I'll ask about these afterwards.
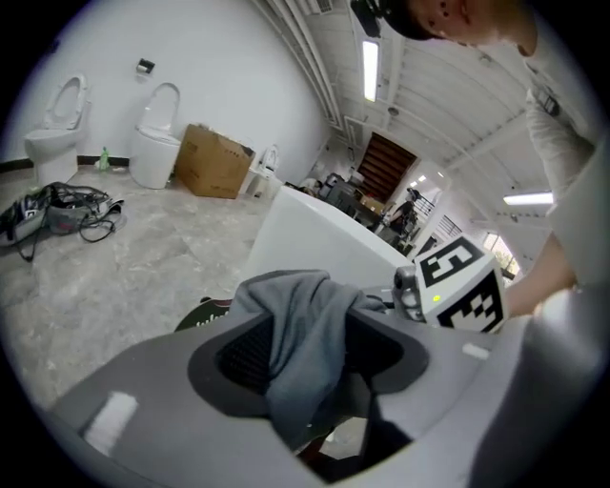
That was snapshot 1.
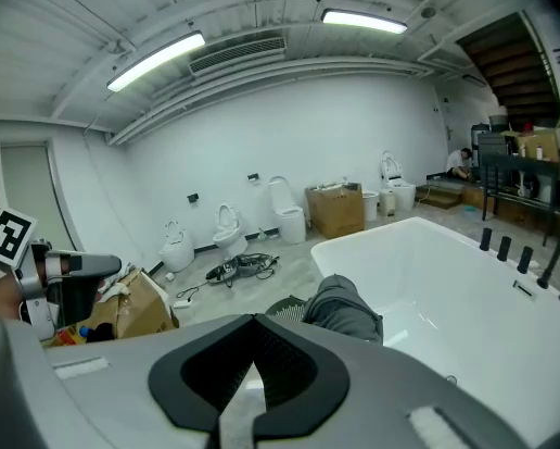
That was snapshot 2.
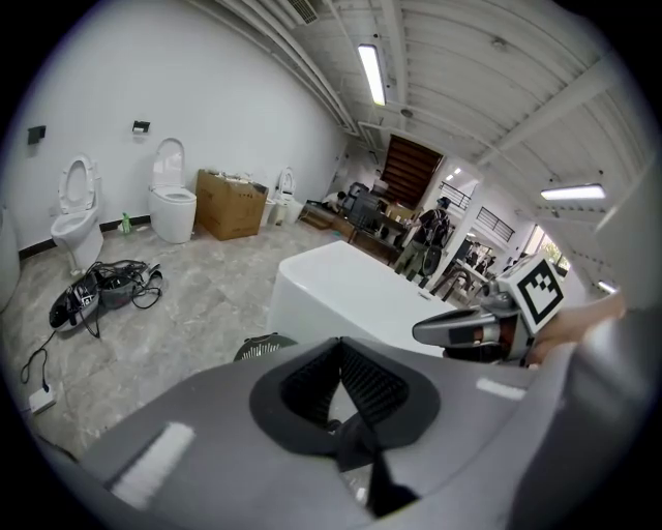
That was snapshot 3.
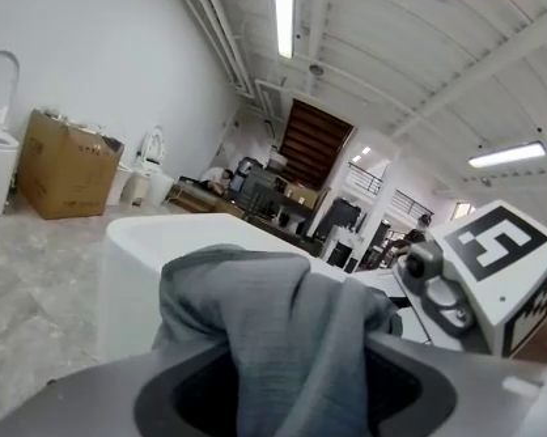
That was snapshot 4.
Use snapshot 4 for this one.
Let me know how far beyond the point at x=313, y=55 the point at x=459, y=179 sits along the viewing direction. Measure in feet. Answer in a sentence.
Relative to the camera, the point at x=459, y=179 is deeper than the point at x=313, y=55 by 2.8 ft.

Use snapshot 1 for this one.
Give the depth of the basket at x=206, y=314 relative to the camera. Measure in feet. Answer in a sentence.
From the lens, the basket at x=206, y=314 is about 0.9 ft away.

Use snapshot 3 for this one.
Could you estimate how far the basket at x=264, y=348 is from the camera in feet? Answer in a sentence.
The basket at x=264, y=348 appears at a camera distance of 2.0 ft.

